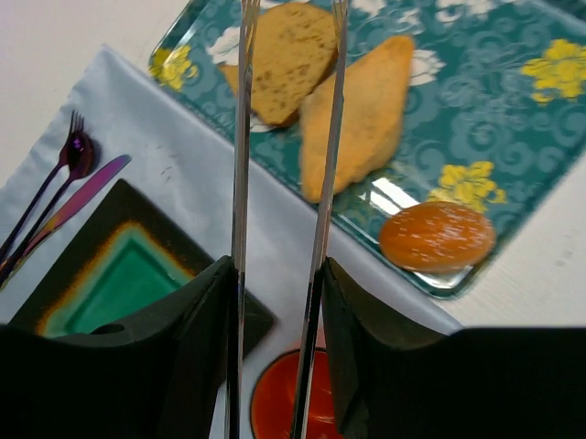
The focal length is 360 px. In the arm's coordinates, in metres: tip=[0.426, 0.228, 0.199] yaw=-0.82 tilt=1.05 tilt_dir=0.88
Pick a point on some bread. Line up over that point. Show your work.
Bread: at (434, 237)
Where the gripper would land: (328, 272)
Error right in the image ~ 0.083 m
Error up in the image ~ 0.025 m
Image right, in the arm's axes = (cos(yaw), sin(yaw)) = (cos(-0.82), sin(-0.82)) = (0.682, -0.731)
Image up, in the arm's axes = (-sin(yaw), cos(yaw)) = (0.731, 0.682)
Move = error right * image right + error up * image up = 0.083 * (0.682, -0.731) + 0.025 * (0.731, 0.682) = (0.075, -0.044) m
Goal = tip + move = (0.426, 0.228) + (0.075, -0.044) = (0.501, 0.184) m
Distance to move = sqrt(0.075**2 + (-0.044)**2) = 0.087 m
Lined up before moving (within 0.02 m)? 0.087 >= 0.02, so no
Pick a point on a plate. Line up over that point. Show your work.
Plate: at (495, 121)
Where the gripper would land: (328, 272)
Error right in the image ~ 0.143 m
Error up in the image ~ 0.127 m
Image right, in the arm's axes = (cos(yaw), sin(yaw)) = (cos(-0.82), sin(-0.82)) = (0.682, -0.731)
Image up, in the arm's axes = (-sin(yaw), cos(yaw)) = (0.731, 0.682)
Move = error right * image right + error up * image up = 0.143 * (0.682, -0.731) + 0.127 * (0.731, 0.682) = (0.190, -0.018) m
Goal = tip + move = (0.426, 0.228) + (0.190, -0.018) = (0.616, 0.210) m
Distance to move = sqrt(0.190**2 + (-0.018)**2) = 0.191 m
Lined up before moving (within 0.02 m)? 0.191 >= 0.02, so no
